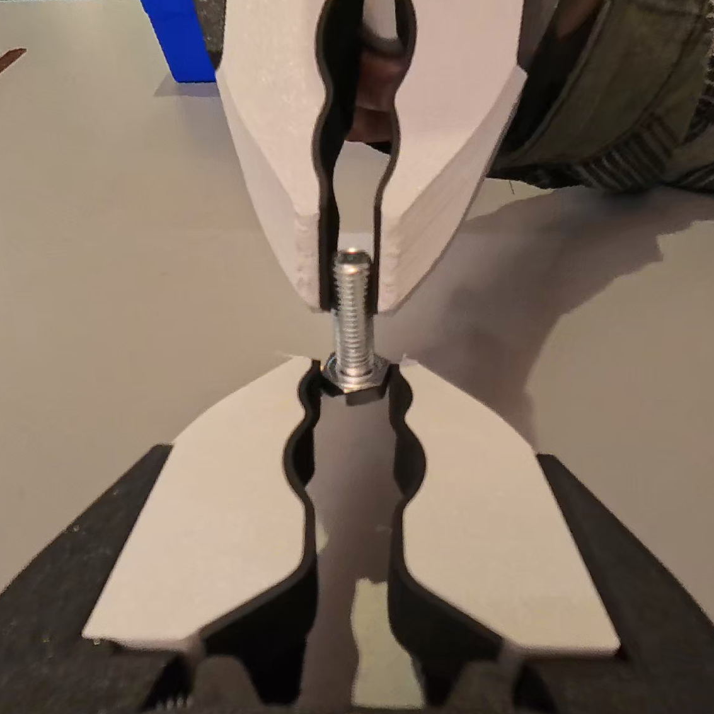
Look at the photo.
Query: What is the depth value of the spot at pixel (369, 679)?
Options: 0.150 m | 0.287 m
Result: 0.150 m
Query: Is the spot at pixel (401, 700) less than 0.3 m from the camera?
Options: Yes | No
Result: Yes
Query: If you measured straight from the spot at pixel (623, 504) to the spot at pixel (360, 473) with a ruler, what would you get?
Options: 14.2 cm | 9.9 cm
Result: 9.9 cm
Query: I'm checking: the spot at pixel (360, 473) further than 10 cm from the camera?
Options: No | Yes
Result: Yes
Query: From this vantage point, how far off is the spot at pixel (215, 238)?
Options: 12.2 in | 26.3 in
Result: 12.2 in
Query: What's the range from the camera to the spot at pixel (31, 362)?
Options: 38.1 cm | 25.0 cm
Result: 25.0 cm
